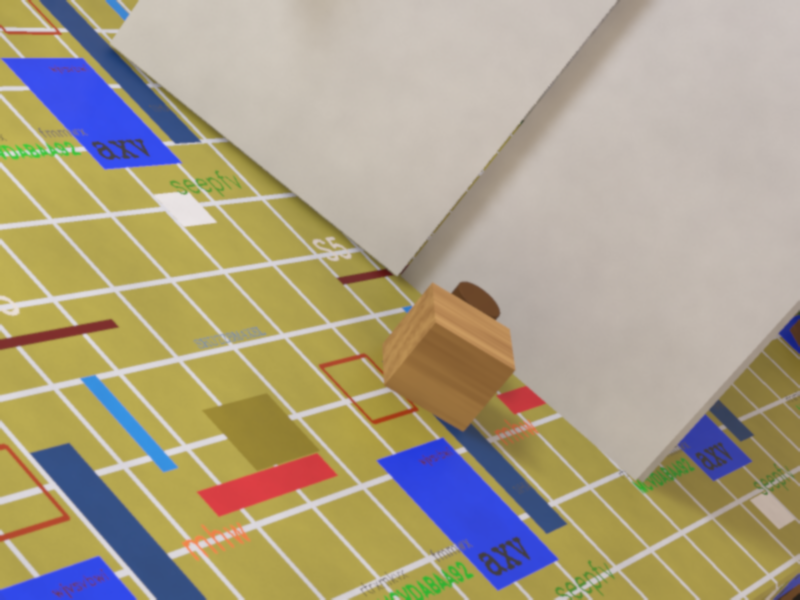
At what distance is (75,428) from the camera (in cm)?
79.8

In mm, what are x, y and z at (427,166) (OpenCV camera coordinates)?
(14, -66, 1054)

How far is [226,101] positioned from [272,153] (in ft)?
0.114

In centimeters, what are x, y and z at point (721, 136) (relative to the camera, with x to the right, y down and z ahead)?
(15.3, -7.8, 101.5)

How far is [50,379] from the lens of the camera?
2.668 ft

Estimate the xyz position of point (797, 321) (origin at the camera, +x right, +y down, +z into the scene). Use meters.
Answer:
(0.260, 0.014, 1.398)

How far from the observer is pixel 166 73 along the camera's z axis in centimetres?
107.4

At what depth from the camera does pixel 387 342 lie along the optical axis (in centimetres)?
100.8

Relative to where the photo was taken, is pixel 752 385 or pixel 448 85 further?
pixel 752 385

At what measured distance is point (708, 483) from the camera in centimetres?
112.5

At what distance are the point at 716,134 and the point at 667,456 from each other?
19.2cm

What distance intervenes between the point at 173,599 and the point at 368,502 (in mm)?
153

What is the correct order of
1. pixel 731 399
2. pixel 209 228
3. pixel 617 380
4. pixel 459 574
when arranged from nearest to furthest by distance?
1. pixel 459 574
2. pixel 209 228
3. pixel 617 380
4. pixel 731 399

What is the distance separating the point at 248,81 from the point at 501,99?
0.423ft

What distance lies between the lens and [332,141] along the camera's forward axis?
41.84 inches

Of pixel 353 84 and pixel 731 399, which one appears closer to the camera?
pixel 353 84

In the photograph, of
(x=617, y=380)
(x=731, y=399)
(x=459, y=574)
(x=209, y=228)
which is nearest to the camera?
(x=459, y=574)

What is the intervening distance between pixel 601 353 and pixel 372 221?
0.433 feet

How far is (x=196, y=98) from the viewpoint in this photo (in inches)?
42.30

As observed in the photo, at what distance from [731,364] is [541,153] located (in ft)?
0.454

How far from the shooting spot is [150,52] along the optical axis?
3.521 ft

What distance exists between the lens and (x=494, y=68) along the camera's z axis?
1.030 metres

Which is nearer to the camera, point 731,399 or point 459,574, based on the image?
point 459,574
